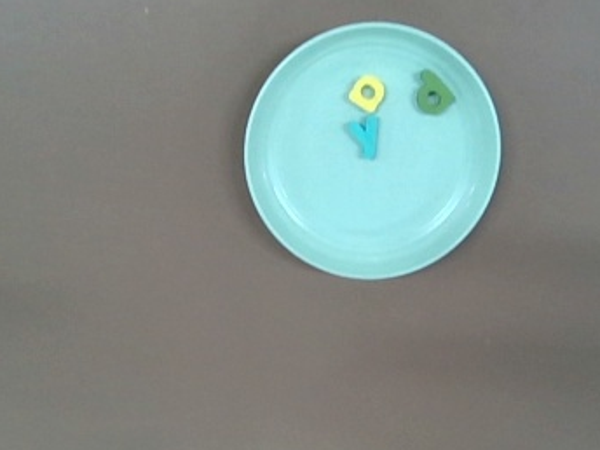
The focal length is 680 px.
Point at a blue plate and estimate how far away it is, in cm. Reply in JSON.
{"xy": [358, 215], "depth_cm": 56.0}
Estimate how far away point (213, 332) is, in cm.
59.9
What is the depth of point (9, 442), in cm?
63.8
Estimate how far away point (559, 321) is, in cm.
58.9
